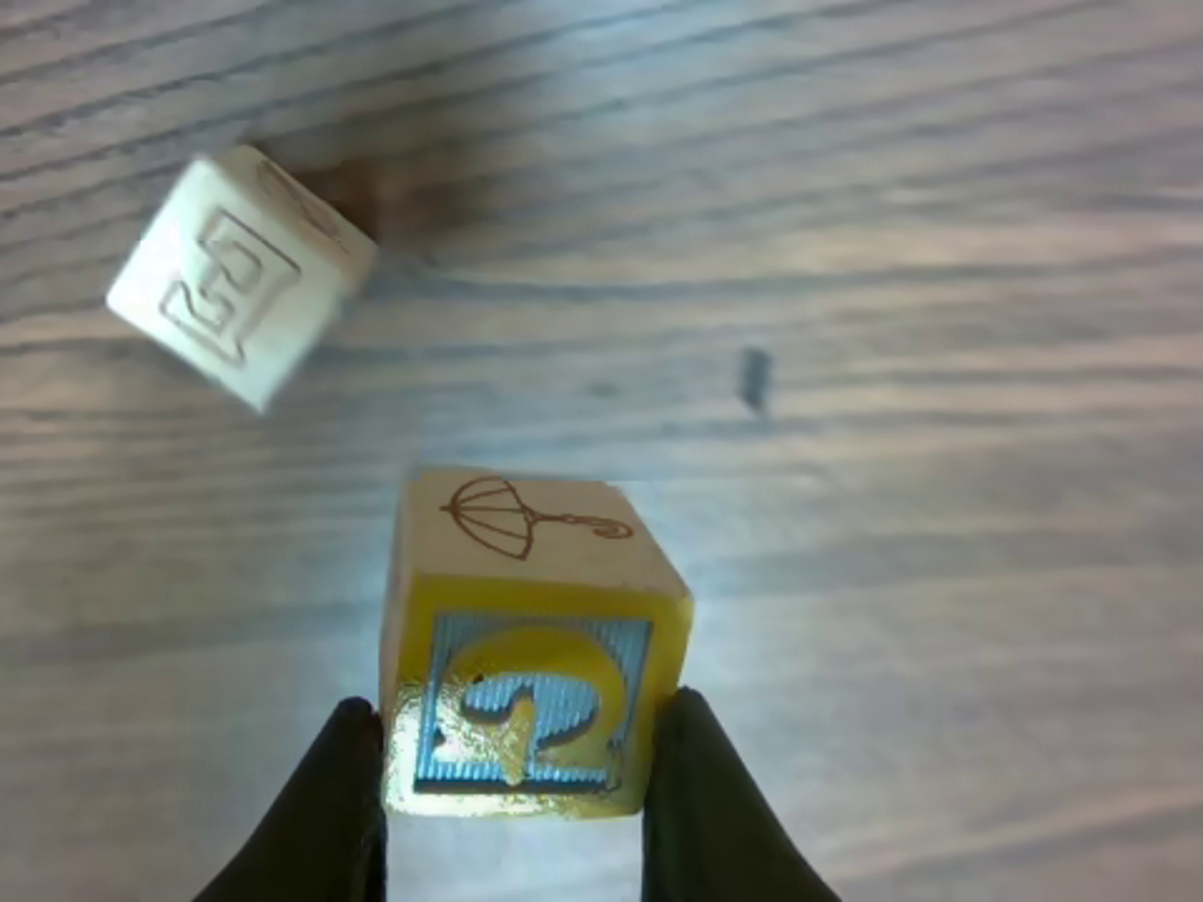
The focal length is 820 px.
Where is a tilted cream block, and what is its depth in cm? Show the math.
Pixel: (239, 279)
Opposite edges: (159, 211), (322, 333)
Apparent size = sqrt((322 - 159)**2 + (333 - 211)**2) = 204 px
Real size ~ 3.0 cm
Distance from the camera = focal length * real size / apparent size = 820 * 3.0 / 204 = 12.1 cm
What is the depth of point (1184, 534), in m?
0.187
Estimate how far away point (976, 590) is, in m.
0.191
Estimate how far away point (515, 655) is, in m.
0.084
